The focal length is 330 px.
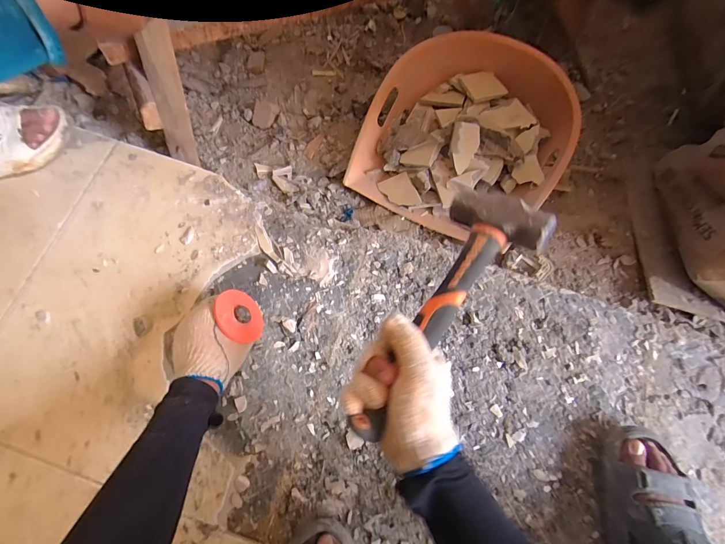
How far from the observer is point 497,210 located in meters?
0.345

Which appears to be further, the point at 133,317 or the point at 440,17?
the point at 440,17

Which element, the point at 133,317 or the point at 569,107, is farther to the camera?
the point at 569,107

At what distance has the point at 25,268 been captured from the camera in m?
0.562

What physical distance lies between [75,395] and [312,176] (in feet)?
1.895

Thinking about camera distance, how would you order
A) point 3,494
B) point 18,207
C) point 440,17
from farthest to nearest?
point 440,17 > point 18,207 > point 3,494

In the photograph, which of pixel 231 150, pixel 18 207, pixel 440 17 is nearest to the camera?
pixel 18 207

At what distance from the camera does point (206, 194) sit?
23.86 inches

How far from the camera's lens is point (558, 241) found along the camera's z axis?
2.344 feet

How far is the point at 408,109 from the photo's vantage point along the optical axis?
2.570 ft

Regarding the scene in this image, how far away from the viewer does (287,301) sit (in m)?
0.563

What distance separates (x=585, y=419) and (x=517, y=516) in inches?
7.06

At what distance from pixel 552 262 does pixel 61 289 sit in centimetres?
90.7

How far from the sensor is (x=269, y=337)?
0.544m

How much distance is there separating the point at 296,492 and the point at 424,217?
1.769 ft

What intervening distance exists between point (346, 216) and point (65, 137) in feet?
1.771

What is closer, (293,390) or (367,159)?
(293,390)

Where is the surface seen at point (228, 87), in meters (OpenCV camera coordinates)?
(-0.337, -0.464, 0.841)

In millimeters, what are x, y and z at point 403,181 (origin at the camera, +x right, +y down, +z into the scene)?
(89, -193, 717)

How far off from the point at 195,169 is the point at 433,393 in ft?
1.881

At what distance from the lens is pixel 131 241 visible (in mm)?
580

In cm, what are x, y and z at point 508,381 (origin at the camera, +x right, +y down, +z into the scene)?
(23.5, 17.6, 53.7)

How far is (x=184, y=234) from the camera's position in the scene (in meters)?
0.583
